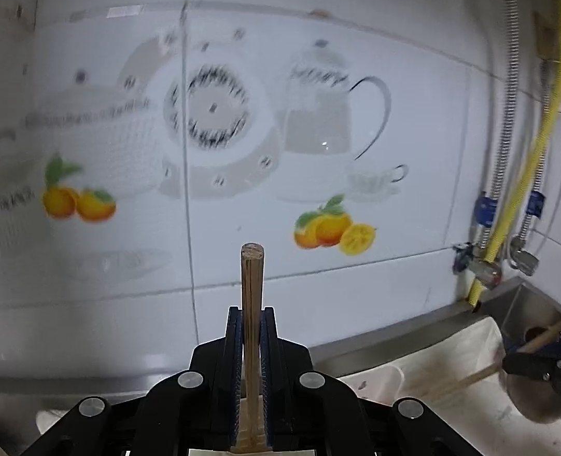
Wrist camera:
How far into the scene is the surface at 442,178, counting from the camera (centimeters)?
35.5
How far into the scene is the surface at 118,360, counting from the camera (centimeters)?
29.2
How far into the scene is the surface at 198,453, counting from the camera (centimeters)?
30.9
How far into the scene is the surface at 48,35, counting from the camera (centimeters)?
16.2
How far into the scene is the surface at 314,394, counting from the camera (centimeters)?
7.2
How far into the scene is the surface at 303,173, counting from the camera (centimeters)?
28.6
